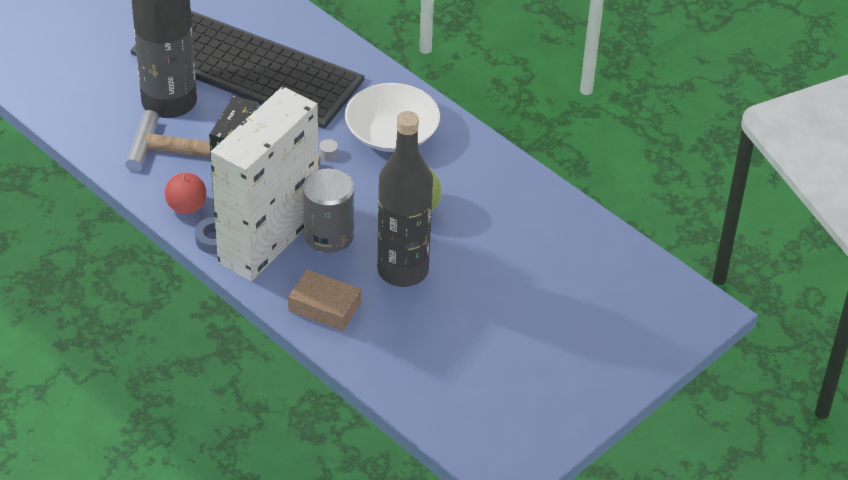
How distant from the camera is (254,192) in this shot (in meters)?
2.859

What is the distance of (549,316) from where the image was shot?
294.6 cm

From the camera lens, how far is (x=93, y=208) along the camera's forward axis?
14.017 ft

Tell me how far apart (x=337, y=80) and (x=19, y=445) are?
1072 millimetres

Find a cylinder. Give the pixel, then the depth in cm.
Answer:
[328,150], 313.7 cm

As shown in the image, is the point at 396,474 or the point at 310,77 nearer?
the point at 310,77

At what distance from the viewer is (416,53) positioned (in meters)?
4.634

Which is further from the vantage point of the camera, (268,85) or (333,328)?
(268,85)

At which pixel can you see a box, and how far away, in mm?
(324, 300), 2913 mm

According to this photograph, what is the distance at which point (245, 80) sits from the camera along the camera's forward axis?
324.5 cm

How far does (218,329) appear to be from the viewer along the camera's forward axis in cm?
405.6

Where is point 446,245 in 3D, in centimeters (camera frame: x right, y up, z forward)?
(3.3, -0.8, 303.6)

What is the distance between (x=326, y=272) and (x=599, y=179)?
1487mm

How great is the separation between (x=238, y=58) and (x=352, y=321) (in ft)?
1.877

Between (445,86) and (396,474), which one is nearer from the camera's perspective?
(396,474)

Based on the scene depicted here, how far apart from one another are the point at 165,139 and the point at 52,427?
950mm

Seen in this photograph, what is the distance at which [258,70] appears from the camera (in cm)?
326.2

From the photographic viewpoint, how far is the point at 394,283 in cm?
297.5

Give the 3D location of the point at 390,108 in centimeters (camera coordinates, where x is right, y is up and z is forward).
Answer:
(-5.3, 20.7, 322.3)
